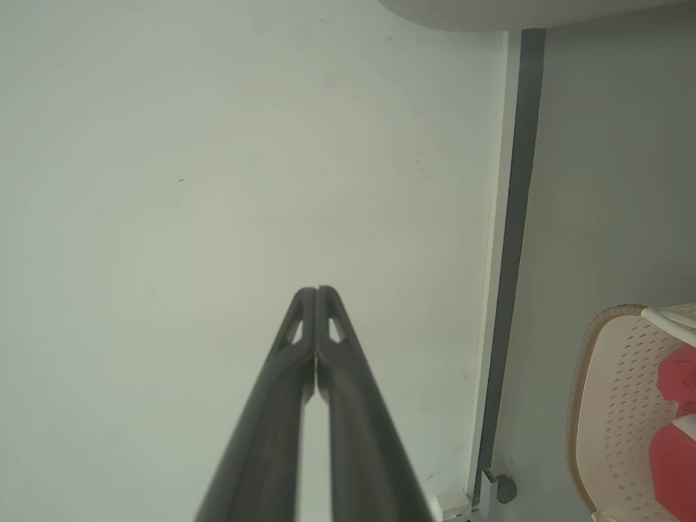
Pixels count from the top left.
How far are the surface at 160,112 and the surface at 444,488 from each other (cm)? Tell me briefly. -> Approximately 89.9 centimeters.
what is distance of the surface at 55,42 to the camera
Give it in cm. Tell me briefly. -> It's about 43.1 centimeters away.
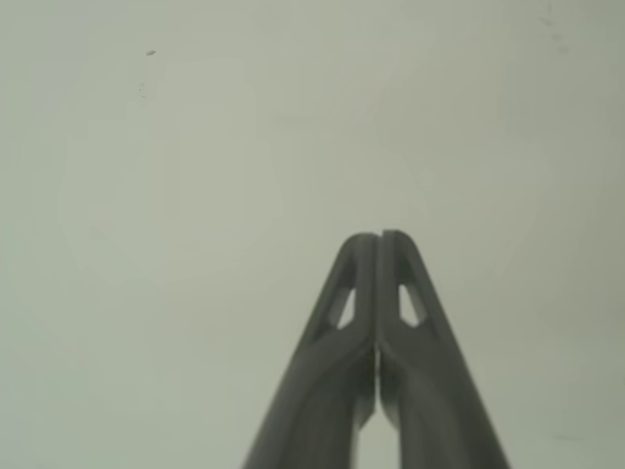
How far are the surface at 91,333 and the surface at 300,196 from each other (cm)? Tell me briefly. -> Approximately 23.7 centimeters.
what is distance of the surface at 91,333 to the camera
Give it in cm. Tell me briefly. -> It's about 60.7 centimeters away.
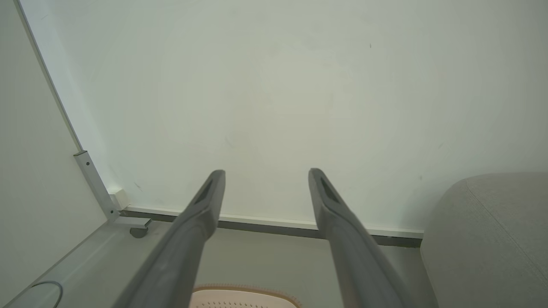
How far are the surface at 414,142 and the surface at 256,83 from each other (cm)? Tell me briefly. -> Approximately 41.2 centimeters.
what is distance of the surface at 414,142 to the camera
Give it in cm. Tell me briefly. -> It's about 49.9 centimeters away.
